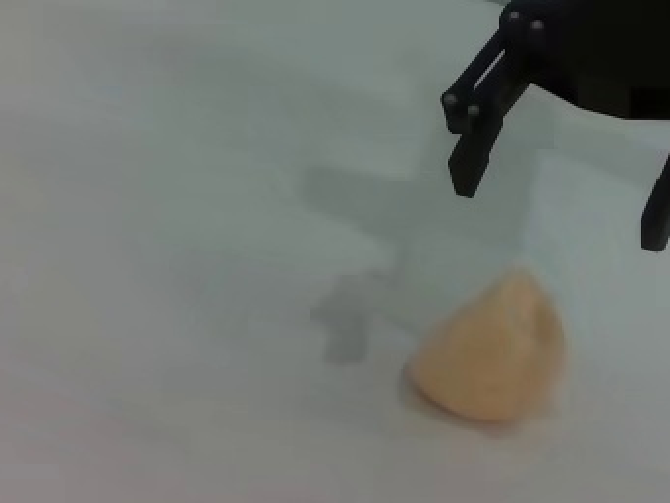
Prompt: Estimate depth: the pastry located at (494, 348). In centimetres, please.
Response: 46.7 centimetres

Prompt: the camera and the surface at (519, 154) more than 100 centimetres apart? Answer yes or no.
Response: no

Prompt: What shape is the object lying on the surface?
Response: It is roughly triangular, with rounded corners.

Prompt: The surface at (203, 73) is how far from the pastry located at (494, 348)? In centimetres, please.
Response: 29.5 centimetres

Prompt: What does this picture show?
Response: A black robot gripper is held above a pale surface, with a blurry light orange-tan object lying below it and the gripper's shadow falling nearby.

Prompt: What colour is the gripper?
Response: The gripper is black.

